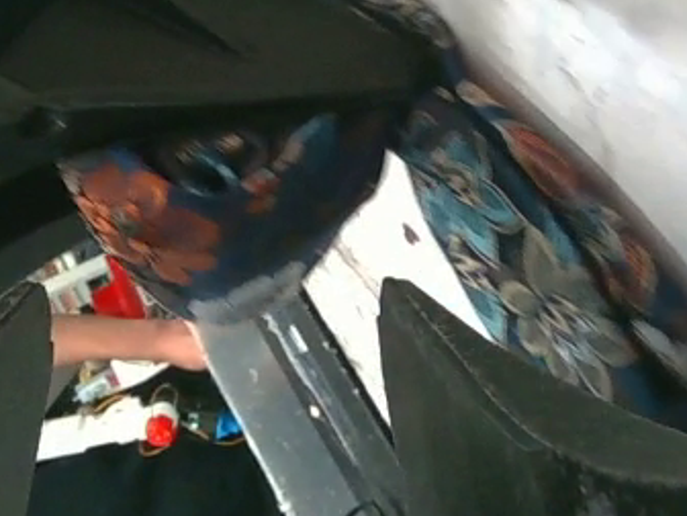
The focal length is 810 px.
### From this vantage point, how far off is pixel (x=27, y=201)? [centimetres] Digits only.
16.2

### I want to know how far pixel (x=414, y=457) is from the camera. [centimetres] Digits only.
12.4

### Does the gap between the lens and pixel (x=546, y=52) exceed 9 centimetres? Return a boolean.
true

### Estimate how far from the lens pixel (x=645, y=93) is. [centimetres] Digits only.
12.6

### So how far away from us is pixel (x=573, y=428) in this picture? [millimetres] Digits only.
83

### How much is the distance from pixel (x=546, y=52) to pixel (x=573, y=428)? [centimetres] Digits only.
7.9

